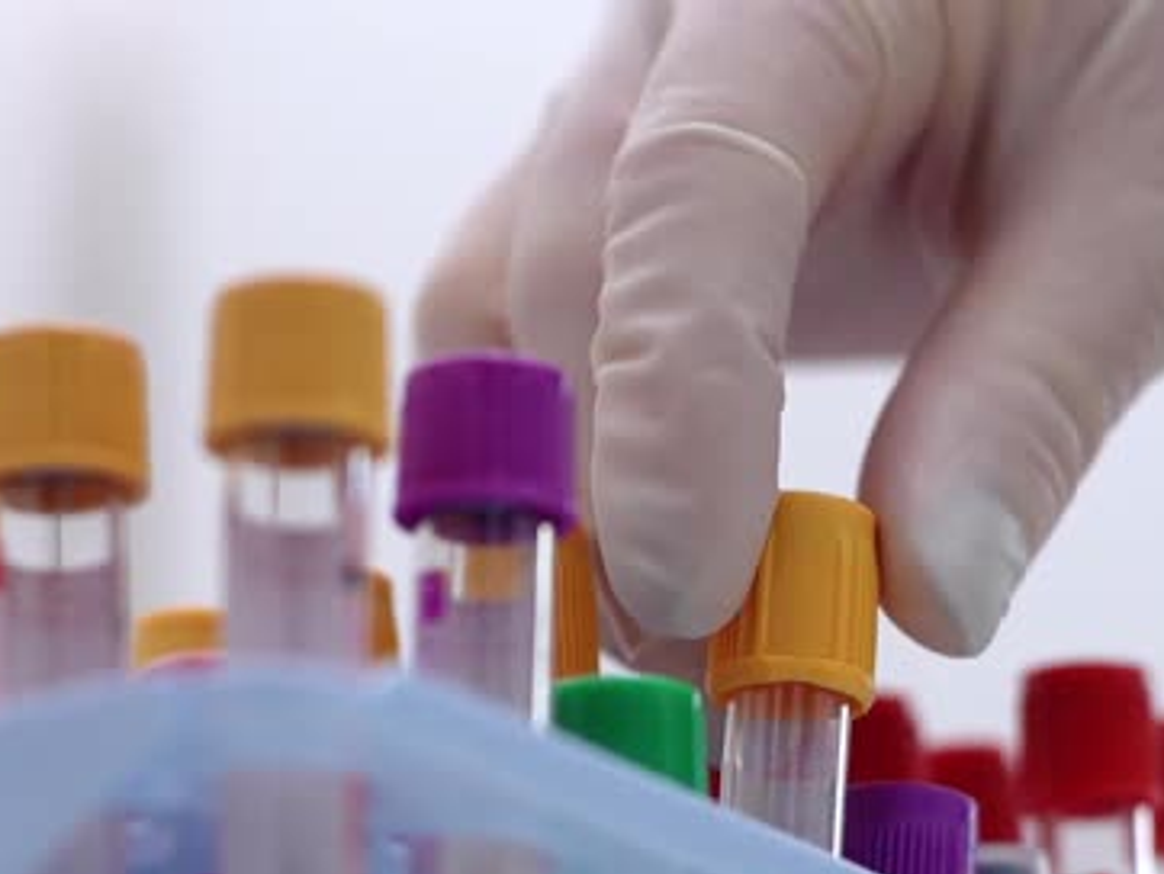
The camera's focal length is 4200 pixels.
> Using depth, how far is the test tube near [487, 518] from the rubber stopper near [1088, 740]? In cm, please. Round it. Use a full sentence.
From the test tube near [487, 518] to the rubber stopper near [1088, 740] it is 12 centimetres.
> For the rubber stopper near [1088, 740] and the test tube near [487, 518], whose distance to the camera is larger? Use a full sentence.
Measured from the camera, the farther of the rubber stopper near [1088, 740] and the test tube near [487, 518] is the rubber stopper.
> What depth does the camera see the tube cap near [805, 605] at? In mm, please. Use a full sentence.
Looking through the camera, the tube cap near [805, 605] is about 417 millimetres away.
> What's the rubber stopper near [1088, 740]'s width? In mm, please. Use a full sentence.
The real-world width of the rubber stopper near [1088, 740] is close to 15 millimetres.
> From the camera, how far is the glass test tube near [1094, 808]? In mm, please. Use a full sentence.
Seen from the camera, the glass test tube near [1094, 808] lies at a depth of 488 millimetres.
